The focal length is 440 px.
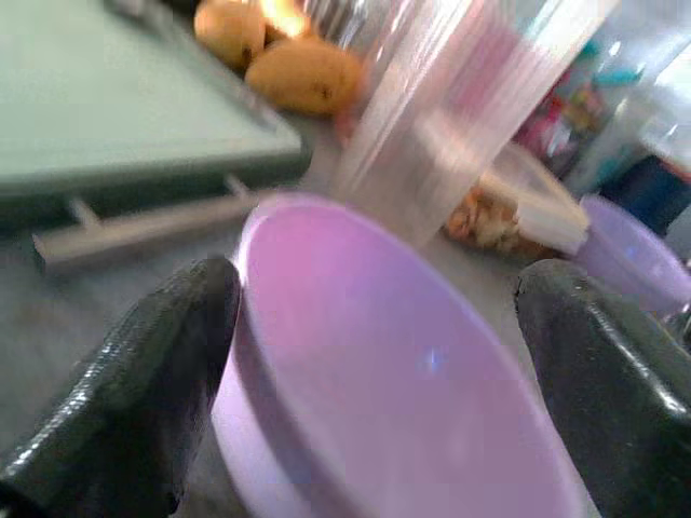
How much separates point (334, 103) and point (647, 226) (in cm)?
36.8

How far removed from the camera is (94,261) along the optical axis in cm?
17.3

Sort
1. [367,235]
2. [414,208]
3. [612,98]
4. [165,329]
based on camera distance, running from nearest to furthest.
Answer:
[165,329] → [367,235] → [414,208] → [612,98]

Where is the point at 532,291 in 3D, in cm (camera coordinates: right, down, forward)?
(4.0, 0.8, 9.2)

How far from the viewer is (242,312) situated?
0.322ft

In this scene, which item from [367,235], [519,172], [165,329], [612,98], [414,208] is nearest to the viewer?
[165,329]

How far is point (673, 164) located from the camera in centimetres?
46.6

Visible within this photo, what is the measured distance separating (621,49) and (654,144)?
0.112 m

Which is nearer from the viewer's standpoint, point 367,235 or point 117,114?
point 367,235

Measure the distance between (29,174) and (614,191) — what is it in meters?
0.553

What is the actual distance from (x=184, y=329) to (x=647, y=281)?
0.408m

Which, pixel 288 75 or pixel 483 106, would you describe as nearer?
pixel 483 106

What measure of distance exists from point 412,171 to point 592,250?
0.230 metres

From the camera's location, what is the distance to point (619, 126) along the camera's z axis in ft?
1.644

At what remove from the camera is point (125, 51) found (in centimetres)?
28.2

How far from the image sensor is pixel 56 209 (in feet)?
0.572

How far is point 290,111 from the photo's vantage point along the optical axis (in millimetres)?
389

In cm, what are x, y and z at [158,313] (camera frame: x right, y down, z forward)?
(-2.9, 0.9, 6.9)

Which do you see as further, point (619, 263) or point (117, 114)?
point (619, 263)

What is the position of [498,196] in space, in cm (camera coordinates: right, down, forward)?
(11.6, -4.3, 32.9)

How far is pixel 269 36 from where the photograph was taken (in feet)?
1.251

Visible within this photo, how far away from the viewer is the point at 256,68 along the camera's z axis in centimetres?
35.2

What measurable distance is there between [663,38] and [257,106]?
1.492ft
